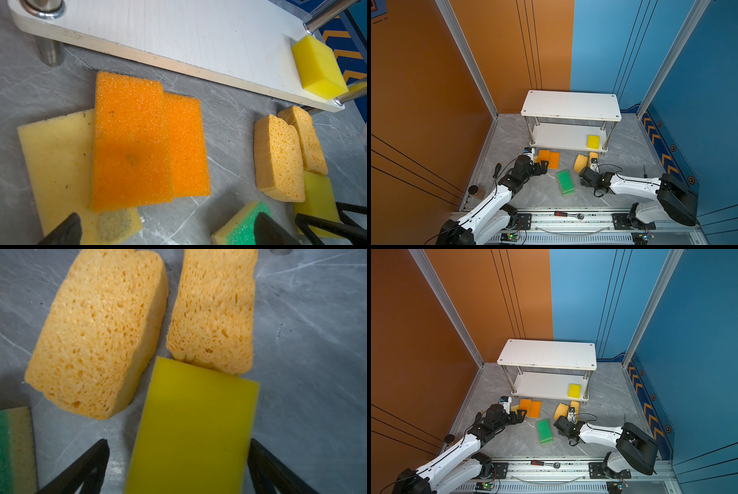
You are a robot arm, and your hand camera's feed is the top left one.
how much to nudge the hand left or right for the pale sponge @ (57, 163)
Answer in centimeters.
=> 9.0 centimeters left.
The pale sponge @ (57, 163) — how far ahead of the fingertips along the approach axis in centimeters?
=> 5.8 centimeters.
